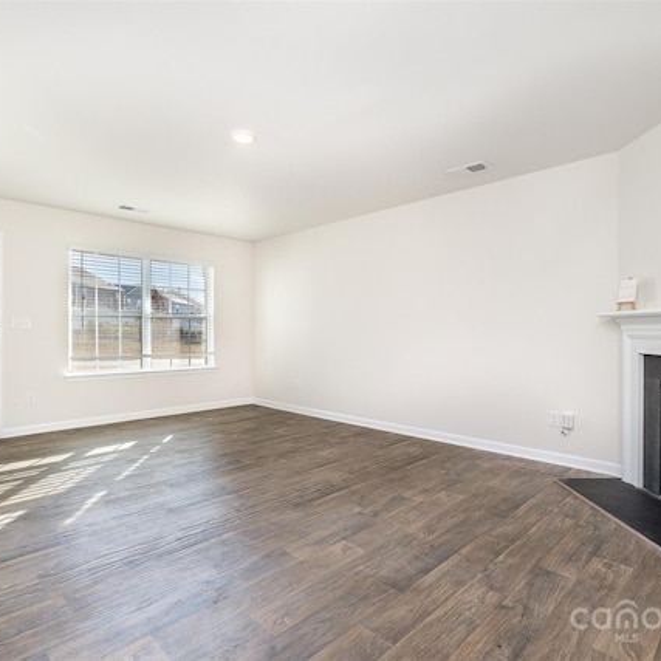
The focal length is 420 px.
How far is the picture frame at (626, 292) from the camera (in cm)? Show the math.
Opposite edges: (629, 277), (627, 309)
True span ~ 23.1 cm
Apparent span = sqrt((629 - 627)**2 + (309 - 277)**2) = 32 px
Depth = focal length * true span / apparent span = 420 * 23.1 / 32 = 303.2 cm
